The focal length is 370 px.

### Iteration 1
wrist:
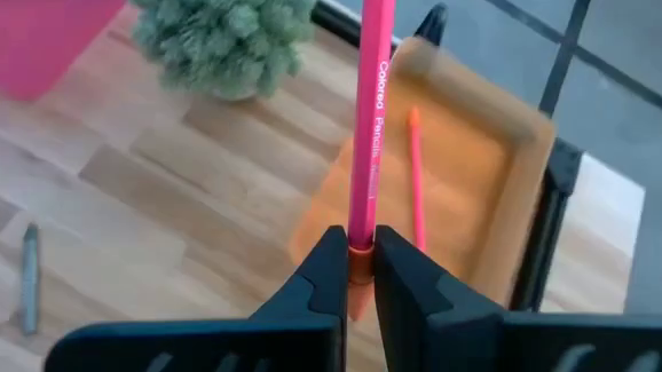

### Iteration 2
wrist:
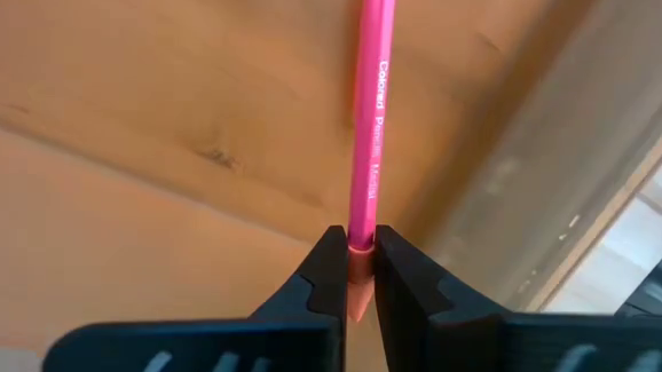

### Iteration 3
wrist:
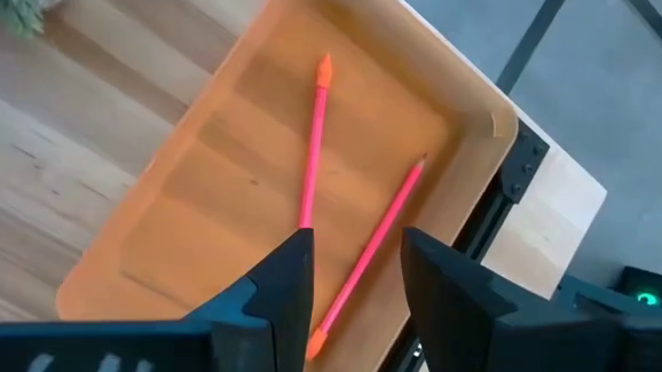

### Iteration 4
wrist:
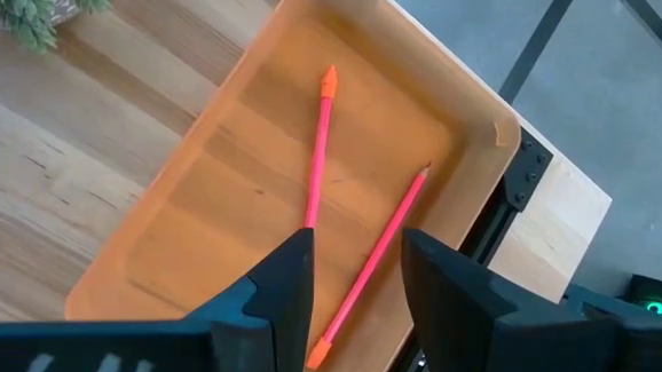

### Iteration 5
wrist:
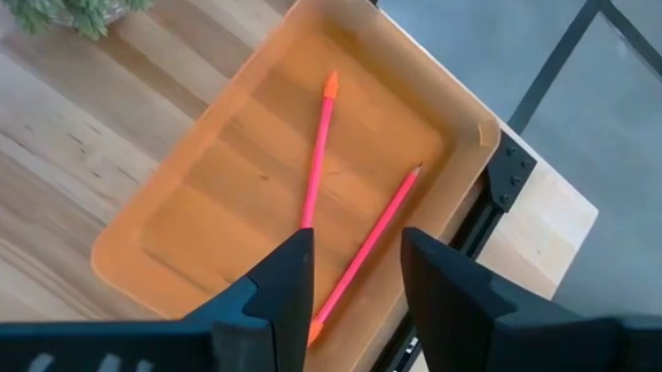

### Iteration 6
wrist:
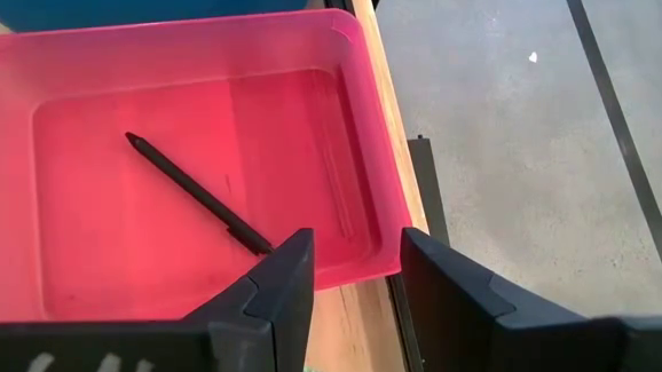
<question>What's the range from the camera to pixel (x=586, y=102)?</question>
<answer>1450 mm</answer>
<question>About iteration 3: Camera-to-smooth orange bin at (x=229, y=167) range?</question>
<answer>268 mm</answer>
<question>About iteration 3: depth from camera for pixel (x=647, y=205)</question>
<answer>1708 mm</answer>
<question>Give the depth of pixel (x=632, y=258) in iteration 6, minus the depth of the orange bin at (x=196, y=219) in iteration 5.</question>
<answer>1027 mm</answer>
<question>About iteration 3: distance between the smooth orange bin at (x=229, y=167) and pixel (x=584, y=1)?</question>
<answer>1806 mm</answer>
